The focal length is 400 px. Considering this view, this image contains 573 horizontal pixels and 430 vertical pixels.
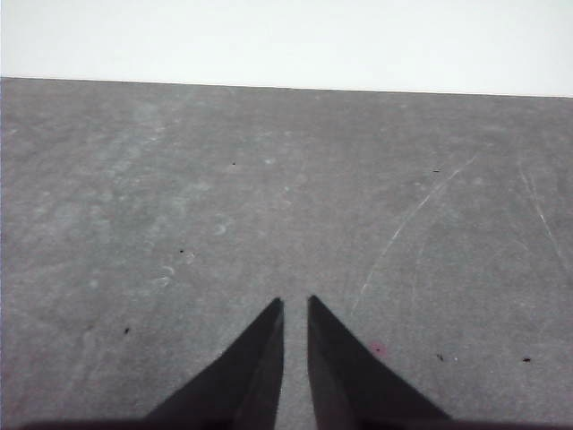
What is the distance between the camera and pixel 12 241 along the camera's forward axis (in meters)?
0.331

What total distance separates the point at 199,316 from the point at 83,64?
1.973 feet

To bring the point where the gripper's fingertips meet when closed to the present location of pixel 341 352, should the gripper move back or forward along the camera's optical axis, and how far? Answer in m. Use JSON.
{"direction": "back", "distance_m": 0.036}

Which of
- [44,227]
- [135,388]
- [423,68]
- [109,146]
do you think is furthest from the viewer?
[423,68]

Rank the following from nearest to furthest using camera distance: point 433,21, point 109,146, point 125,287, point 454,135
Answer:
point 125,287, point 109,146, point 454,135, point 433,21

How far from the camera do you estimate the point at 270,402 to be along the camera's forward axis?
0.319 ft

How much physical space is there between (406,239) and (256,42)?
0.456 meters

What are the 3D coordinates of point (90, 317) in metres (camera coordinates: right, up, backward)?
(-0.134, -0.069, -0.268)

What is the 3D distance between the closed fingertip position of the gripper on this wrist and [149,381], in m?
0.151

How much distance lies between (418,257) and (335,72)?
0.442 m

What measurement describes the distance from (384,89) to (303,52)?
151 millimetres

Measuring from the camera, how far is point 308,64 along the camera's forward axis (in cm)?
67.0

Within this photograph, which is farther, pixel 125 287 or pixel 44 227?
pixel 44 227

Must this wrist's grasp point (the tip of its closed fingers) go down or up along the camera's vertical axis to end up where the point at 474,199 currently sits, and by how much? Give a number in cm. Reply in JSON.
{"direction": "up", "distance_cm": 4.4}

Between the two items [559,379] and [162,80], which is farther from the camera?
[162,80]

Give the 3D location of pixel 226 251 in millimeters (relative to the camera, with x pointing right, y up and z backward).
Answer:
(-54, -31, -329)

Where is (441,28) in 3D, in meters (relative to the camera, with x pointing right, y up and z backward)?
(0.230, 0.289, -0.631)

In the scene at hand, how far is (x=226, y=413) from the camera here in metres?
0.068

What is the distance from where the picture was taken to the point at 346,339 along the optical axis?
3.71 inches

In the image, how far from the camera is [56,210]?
37.1cm

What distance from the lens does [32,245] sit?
327 millimetres

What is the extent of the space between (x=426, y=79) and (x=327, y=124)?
0.750 feet

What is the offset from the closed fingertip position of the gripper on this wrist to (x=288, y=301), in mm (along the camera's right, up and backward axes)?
(-4, -32, -161)

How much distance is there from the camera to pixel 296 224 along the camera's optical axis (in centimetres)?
36.3

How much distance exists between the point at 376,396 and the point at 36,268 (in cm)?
31.3

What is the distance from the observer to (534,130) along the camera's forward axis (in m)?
0.569
